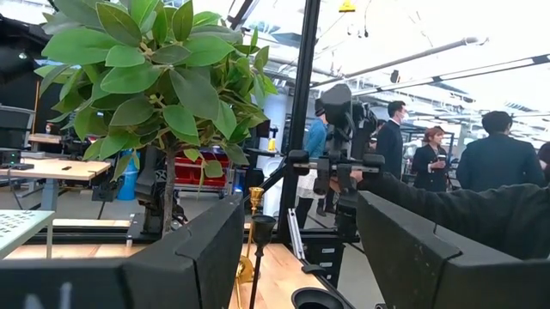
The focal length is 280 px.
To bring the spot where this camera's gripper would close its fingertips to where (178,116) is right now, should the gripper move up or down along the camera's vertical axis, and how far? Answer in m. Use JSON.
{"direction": "up", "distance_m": 0.050}

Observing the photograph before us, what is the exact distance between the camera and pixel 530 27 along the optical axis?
9.832 feet

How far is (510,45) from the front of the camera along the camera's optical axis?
128.86 inches

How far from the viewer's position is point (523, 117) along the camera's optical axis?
3.970m

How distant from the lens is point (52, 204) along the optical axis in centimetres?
195.5

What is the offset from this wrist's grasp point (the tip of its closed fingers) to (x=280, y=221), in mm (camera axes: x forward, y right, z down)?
(723, 0, 174)

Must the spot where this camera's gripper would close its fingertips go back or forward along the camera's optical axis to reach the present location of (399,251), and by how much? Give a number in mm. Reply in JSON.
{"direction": "back", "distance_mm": 34}

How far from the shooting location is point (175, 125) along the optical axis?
20.3 cm

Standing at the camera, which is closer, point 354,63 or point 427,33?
point 427,33

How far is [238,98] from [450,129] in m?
4.963

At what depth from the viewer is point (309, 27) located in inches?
30.01

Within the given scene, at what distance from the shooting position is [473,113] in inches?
169.04

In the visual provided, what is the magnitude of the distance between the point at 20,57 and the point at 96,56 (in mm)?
370

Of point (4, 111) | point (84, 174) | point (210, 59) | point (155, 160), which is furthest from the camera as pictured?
point (4, 111)

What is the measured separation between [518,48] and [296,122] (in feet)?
12.888

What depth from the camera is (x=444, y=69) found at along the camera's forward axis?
394.8 cm

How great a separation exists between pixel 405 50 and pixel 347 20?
2.961 feet

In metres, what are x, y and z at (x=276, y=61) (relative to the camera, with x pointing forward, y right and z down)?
(4.305, -0.017, -1.485)

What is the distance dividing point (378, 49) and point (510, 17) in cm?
144.2

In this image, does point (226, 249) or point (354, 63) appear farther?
point (354, 63)

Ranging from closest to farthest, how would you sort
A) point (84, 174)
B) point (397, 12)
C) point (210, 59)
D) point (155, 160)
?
point (210, 59)
point (155, 160)
point (84, 174)
point (397, 12)

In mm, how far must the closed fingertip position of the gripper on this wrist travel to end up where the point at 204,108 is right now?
119

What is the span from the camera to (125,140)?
0.237 metres

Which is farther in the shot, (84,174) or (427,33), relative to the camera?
(427,33)

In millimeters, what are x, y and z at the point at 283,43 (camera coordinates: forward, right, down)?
(4177, 87, -1715)

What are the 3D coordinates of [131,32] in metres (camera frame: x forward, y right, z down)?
(0.200, -0.105, -0.091)

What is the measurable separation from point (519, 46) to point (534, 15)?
1.480ft
